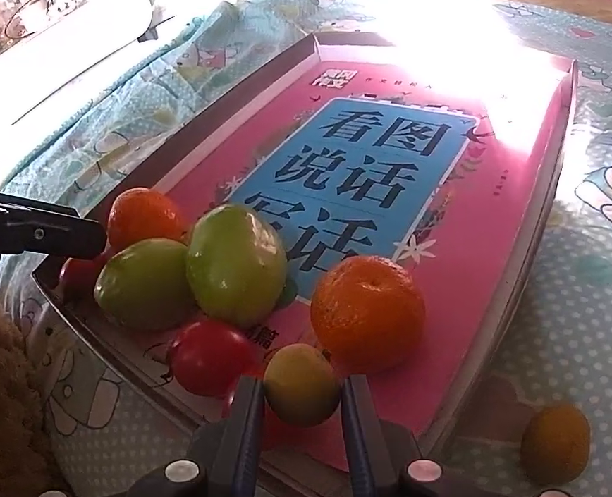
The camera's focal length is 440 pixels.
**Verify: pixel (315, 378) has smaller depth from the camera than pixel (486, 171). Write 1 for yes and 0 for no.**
1

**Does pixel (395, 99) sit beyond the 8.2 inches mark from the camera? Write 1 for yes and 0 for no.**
1

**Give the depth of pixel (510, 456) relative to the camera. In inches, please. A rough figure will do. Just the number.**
5

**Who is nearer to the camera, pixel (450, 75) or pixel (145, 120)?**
pixel (450, 75)

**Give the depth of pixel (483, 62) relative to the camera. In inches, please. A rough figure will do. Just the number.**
11

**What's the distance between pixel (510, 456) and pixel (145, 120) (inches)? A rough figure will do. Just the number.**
15

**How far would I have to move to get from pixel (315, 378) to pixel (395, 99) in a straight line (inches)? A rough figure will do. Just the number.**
9

